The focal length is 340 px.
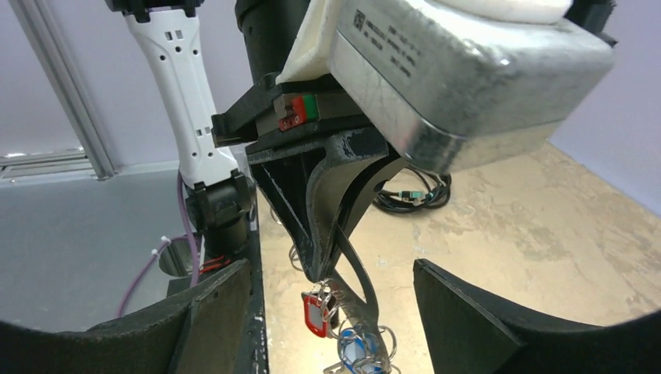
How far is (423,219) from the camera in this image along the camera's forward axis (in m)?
0.600

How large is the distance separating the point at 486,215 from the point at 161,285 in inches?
21.36

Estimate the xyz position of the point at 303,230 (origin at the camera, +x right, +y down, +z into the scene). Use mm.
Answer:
(-18, 20, 180)

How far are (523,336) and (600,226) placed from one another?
0.688m

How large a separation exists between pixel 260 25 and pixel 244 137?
55 mm

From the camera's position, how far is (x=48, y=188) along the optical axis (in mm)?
661

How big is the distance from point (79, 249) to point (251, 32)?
57.1cm

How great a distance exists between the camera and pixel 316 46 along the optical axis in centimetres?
8.1

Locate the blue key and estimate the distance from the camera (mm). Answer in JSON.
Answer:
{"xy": [363, 347], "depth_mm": 197}

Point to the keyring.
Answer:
(357, 274)

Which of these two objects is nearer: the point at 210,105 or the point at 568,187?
the point at 210,105

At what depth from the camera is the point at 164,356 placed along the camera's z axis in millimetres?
63

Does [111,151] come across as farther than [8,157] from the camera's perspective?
No

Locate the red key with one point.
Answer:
[314, 313]

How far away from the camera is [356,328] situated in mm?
200

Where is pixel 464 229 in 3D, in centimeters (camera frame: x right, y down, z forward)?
(22.0, 6.5, 57.9)

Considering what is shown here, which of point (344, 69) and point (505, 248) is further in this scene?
point (505, 248)

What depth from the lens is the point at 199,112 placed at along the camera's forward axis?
0.388m

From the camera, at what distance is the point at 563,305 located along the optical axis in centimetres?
46.1

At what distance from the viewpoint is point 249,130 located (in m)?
0.157
